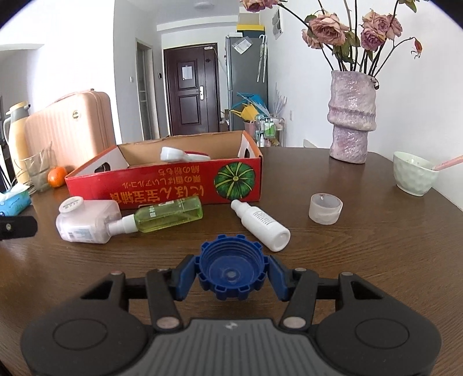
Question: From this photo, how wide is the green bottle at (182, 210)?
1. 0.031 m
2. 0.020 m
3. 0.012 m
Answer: 1

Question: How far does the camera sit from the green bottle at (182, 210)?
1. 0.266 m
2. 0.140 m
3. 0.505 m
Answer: 1

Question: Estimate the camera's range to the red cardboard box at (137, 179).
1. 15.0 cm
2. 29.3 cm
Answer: 2

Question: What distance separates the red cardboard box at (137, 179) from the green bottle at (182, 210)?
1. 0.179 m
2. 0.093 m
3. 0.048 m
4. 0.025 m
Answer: 2

